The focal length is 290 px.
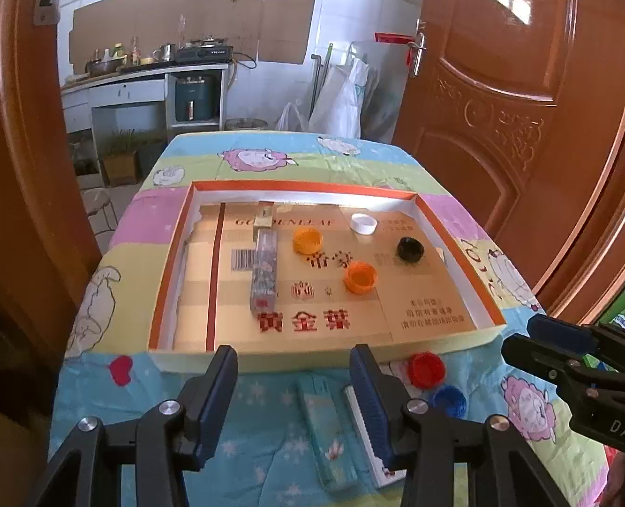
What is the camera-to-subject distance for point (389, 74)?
1436mm

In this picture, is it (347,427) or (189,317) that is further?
(189,317)

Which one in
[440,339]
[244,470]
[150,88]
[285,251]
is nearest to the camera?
[244,470]

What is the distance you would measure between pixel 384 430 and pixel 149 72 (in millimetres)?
1736

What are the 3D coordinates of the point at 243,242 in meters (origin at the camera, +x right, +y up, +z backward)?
(-0.069, 0.012, -0.284)

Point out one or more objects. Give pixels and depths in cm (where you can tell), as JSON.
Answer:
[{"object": "white cap", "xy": [364, 223], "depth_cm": 34.0}, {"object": "long patterned box", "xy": [265, 272], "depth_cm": 23.5}, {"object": "blue cap", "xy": [449, 400], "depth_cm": 18.8}, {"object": "red cap", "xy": [426, 369], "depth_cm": 20.5}, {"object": "black cap", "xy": [410, 248], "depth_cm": 30.4}, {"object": "white card pack", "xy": [370, 449]}]

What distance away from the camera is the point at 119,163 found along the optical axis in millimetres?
1472

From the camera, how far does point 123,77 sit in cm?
110.1

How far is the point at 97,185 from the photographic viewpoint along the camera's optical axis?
4.958 ft

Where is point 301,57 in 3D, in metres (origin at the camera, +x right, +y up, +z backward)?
(-0.055, 1.425, -1.736)

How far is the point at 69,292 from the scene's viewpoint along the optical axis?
18.8 centimetres

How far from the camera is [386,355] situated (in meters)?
0.200

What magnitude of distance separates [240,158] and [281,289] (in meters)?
0.309

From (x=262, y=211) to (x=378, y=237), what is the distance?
5.32 inches

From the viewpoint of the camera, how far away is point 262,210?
12.07 inches

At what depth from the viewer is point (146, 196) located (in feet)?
1.099

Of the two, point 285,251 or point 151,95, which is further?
point 151,95

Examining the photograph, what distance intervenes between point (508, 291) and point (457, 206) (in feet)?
0.692
